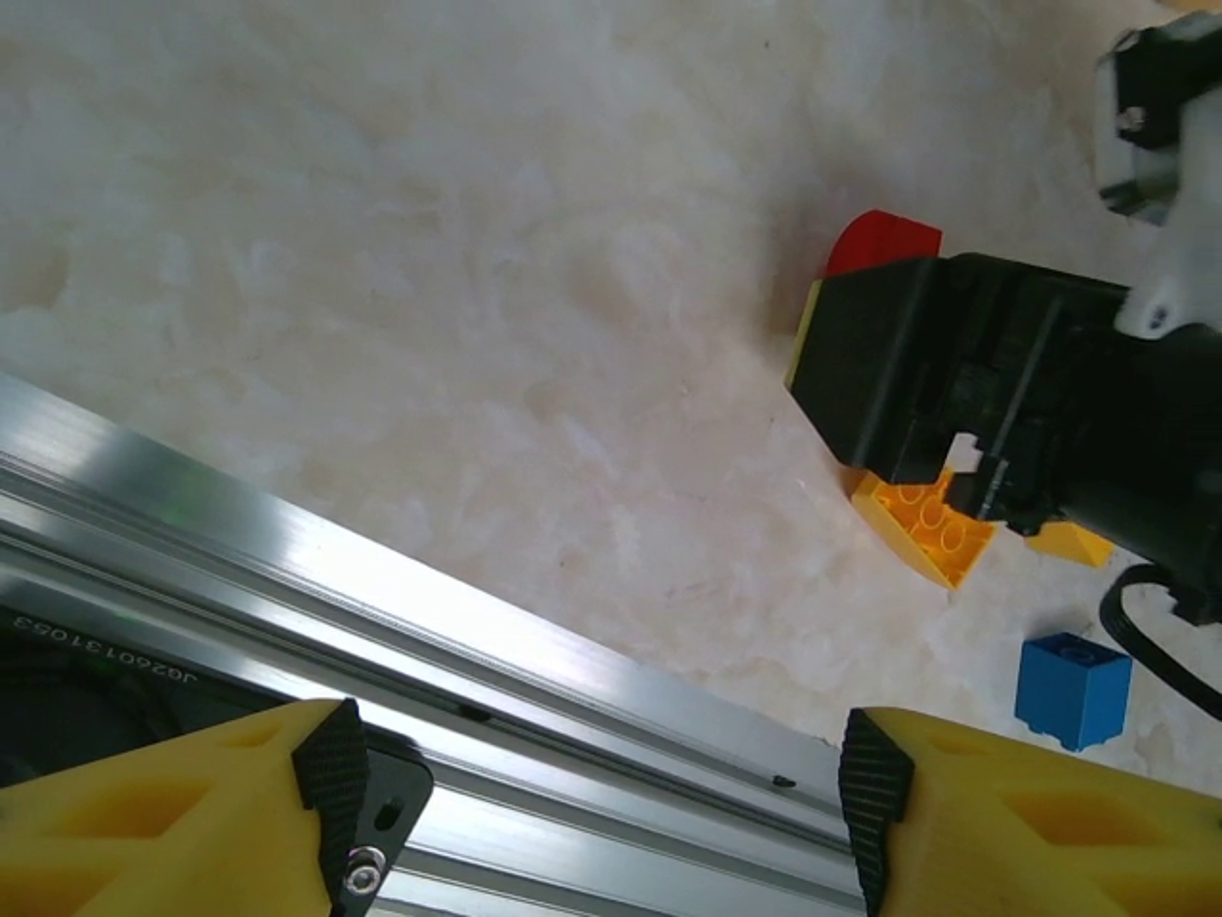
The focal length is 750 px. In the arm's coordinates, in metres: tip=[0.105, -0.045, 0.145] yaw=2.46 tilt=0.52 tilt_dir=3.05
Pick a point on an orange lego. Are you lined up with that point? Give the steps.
Orange lego: at (928, 524)
Going straight down, the gripper lands at: (395, 506)
Error right in the image ≈ 0.192 m
Error up in the image ≈ -0.021 m
Image right, in the arm's axes = (cos(yaw), sin(yaw)) = (cos(2.46), sin(2.46)) = (-0.777, 0.630)
Image up, in the arm's axes = (-sin(yaw), cos(yaw)) = (-0.630, -0.777)
Move = error right × image right + error up × image up = 0.192 × (-0.777, 0.630) + (-0.021) × (-0.630, -0.777) = (-0.136, 0.137) m
New position = tip + move = (0.105, -0.045) + (-0.136, 0.137) = (-0.031, 0.092) m
Distance to move = √((-0.136)² + 0.137²) = 0.193 m
Lined up (within 0.02 m)? 0.193 ≥ 0.02, so no
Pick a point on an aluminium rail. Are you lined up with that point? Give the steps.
Aluminium rail: at (382, 574)
Going straight down, the gripper lands at: (395, 506)
Error right in the image ≈ -0.004 m
Error up in the image ≈ -0.022 m
Image right, in the arm's axes = (cos(yaw), sin(yaw)) = (cos(2.46), sin(2.46)) = (-0.777, 0.630)
Image up, in the arm's axes = (-sin(yaw), cos(yaw)) = (-0.630, -0.777)
Move = error right × image right + error up × image up = -0.004 × (-0.777, 0.630) + (-0.022) × (-0.630, -0.777) = (0.017, 0.015) m
New position = tip + move = (0.105, -0.045) + (0.017, 0.015) = (0.122, -0.030) m
Distance to move = √(0.017² + 0.015²) = 0.023 m
Lined up (within 0.02 m)? 0.023 ≥ 0.02, so no
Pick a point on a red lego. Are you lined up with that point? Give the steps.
Red lego: at (883, 243)
Going straight down, the gripper lands at: (395, 506)
Error right in the image ≈ 0.155 m
Error up in the image ≈ 0.079 m
Image right, in the arm's axes = (cos(yaw), sin(yaw)) = (cos(2.46), sin(2.46)) = (-0.777, 0.630)
Image up, in the arm's axes = (-sin(yaw), cos(yaw)) = (-0.630, -0.777)
Move = error right × image right + error up × image up = 0.155 × (-0.777, 0.630) + 0.079 × (-0.630, -0.777) = (-0.170, 0.036) m
New position = tip + move = (0.105, -0.045) + (-0.170, 0.036) = (-0.065, -0.009) m
Distance to move = √((-0.170)² + 0.036²) = 0.174 m
Lined up (within 0.02 m)? 0.174 ≥ 0.02, so no
